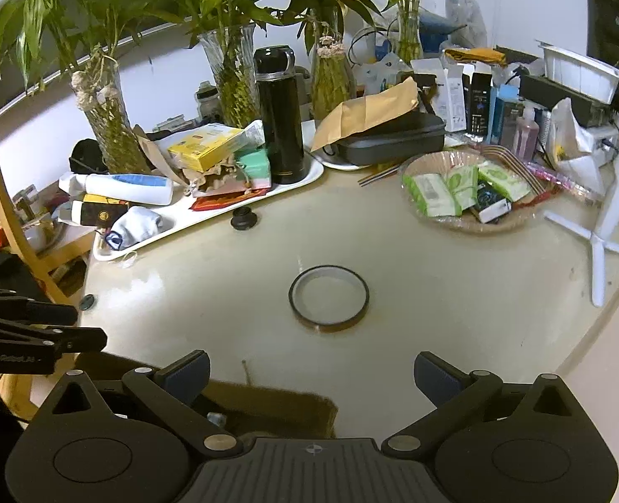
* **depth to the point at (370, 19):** 55.9 cm
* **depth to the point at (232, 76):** 51.2 cm
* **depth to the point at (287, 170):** 52.3 cm
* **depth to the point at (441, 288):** 33.5 cm
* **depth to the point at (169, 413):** 6.0 cm
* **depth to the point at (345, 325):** 31.4 cm
